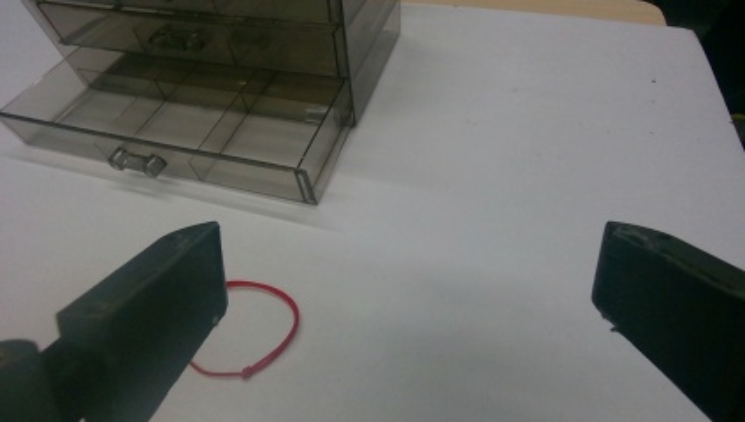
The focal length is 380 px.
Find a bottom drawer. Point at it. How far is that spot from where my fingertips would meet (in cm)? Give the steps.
Where the fingertips would meet: pixel (402, 232), depth ≈ 11.2 cm
Bottom drawer: pixel (246, 132), depth ≈ 26.6 cm
Ahead = object depth - fingertip depth = 26.6 - 11.2 = 15.4 cm
Right of the fingertips ≈ -9.6 cm
Down from the fingertips ≈ -6.1 cm
Distance = √(ahead² + right² + down²) = √(15.4² + (-9.6)² + (-6.1)²) = 19.1 cm
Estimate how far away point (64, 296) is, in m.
0.196
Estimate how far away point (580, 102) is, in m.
0.269
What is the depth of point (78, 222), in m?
0.226
